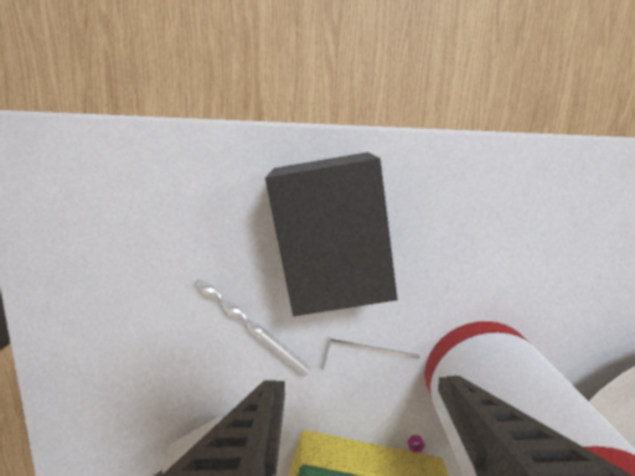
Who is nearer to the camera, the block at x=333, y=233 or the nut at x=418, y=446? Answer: The block
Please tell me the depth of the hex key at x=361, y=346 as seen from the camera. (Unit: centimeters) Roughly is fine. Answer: 24 cm
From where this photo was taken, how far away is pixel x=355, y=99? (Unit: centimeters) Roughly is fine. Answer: 83 cm
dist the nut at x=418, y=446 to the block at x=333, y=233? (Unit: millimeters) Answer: 172 mm
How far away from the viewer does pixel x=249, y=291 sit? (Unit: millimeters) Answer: 236 mm
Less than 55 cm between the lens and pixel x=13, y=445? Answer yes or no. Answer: No
